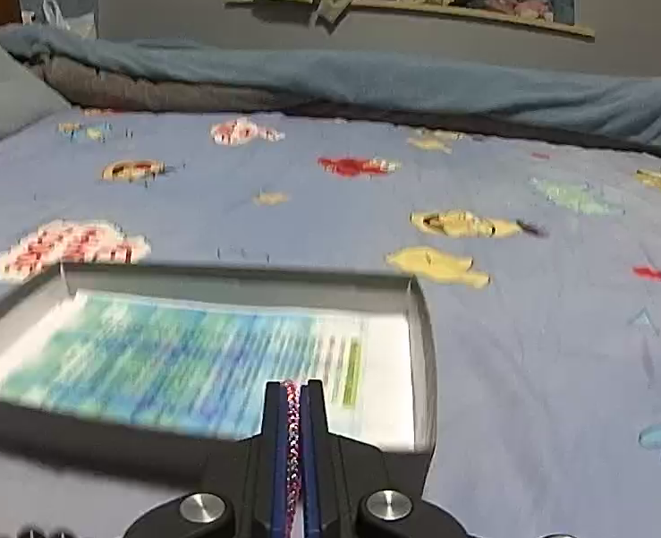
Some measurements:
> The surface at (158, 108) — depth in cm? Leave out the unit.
122.1
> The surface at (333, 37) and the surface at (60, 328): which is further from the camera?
surface at (333, 37)
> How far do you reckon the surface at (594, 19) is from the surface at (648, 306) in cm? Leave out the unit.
212.8
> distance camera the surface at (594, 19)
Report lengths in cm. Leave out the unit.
202.6
